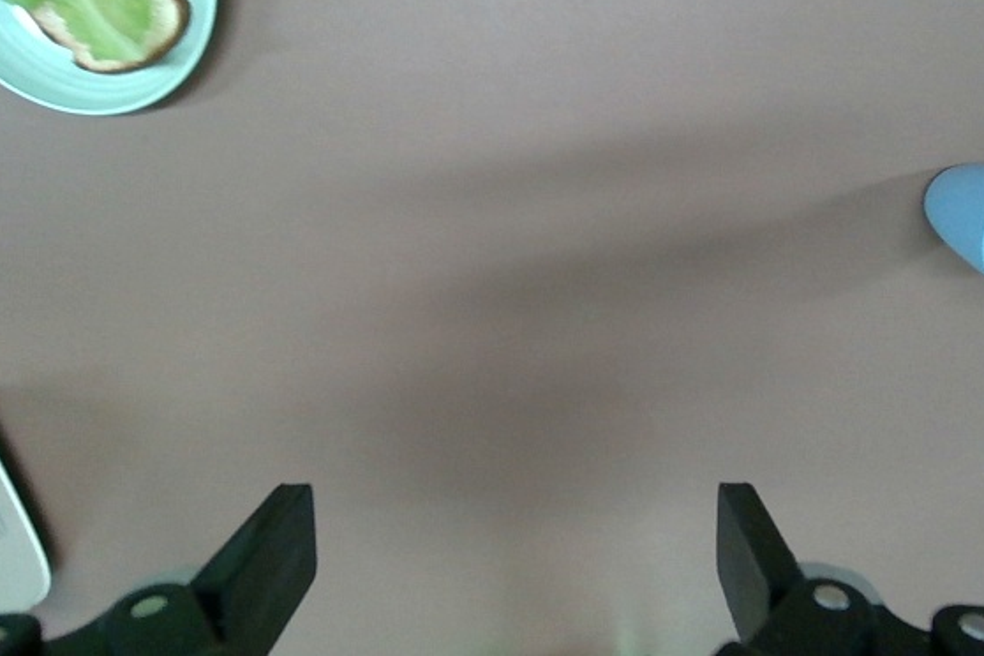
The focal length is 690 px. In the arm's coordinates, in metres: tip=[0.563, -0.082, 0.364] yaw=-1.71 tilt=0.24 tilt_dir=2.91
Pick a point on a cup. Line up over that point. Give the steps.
Cup: at (965, 198)
Where the gripper would land: (557, 163)
Offset right in the image ~ 0.279 m
Offset up in the image ~ -0.016 m
Image right, in the arm's axes = (cos(yaw), sin(yaw)) = (cos(-1.71), sin(-1.71)) = (-0.139, -0.990)
Image up, in the arm's axes = (-sin(yaw), cos(yaw)) = (0.990, -0.139)
Move = offset right * image right + offset up * image up = 0.279 * (-0.139, -0.990) + (-0.016) * (0.990, -0.139) = (-0.055, -0.274) m
Goal = tip + move = (0.563, -0.082) + (-0.055, -0.274) = (0.508, -0.356) m
Distance to move = sqrt((-0.055)**2 + (-0.274)**2) = 0.279 m
Lined up to begin with (within 0.02 m)? 0.279 >= 0.02, so no
